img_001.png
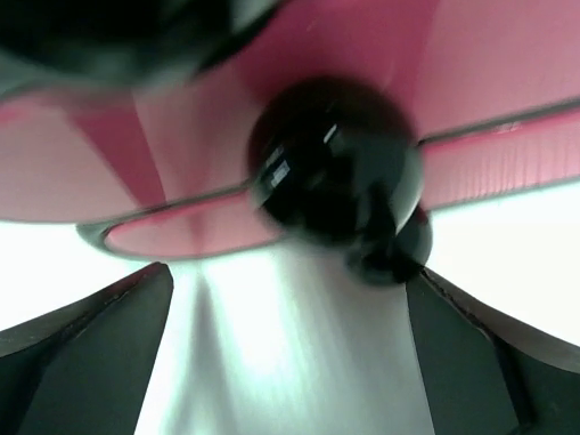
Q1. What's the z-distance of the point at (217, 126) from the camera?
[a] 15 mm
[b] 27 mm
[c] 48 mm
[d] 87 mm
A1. d

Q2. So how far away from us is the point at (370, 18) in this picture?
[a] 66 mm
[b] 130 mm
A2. a

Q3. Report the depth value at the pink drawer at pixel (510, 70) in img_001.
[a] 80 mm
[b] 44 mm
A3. a

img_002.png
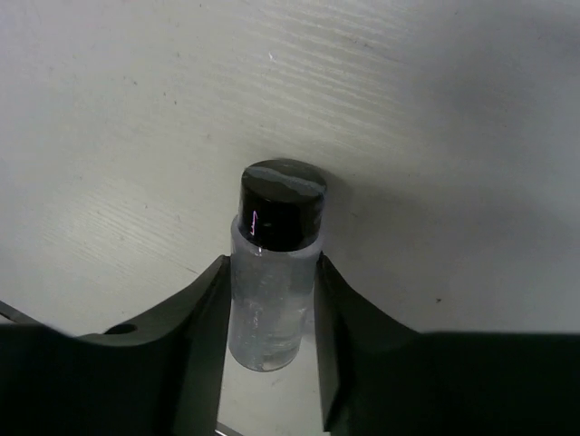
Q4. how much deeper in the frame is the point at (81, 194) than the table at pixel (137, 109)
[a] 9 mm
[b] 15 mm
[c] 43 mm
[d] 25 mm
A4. c

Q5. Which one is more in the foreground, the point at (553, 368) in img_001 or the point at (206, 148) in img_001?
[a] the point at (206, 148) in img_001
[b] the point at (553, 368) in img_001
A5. b

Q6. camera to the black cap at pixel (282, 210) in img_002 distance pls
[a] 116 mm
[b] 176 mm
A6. a

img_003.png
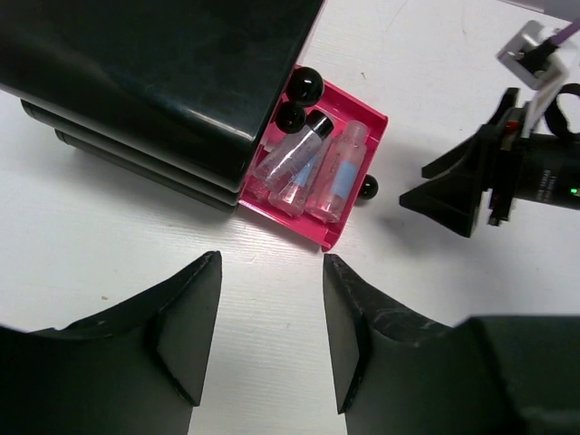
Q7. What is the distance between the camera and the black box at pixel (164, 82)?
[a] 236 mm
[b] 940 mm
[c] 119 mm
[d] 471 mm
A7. a

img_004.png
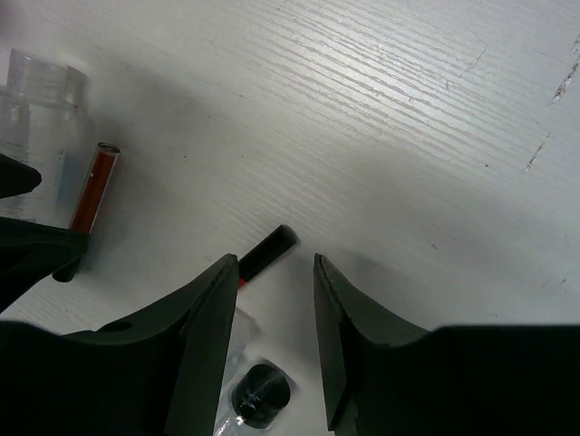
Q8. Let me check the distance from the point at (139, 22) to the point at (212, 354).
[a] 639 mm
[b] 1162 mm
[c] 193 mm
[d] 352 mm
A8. c

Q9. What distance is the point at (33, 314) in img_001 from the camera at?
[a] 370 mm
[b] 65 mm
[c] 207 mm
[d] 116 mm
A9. c

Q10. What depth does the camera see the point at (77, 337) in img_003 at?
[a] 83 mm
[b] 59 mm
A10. b

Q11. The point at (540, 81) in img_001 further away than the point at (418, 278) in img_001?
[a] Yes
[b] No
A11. b

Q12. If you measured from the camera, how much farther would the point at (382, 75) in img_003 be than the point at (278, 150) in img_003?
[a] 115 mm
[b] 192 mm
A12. a

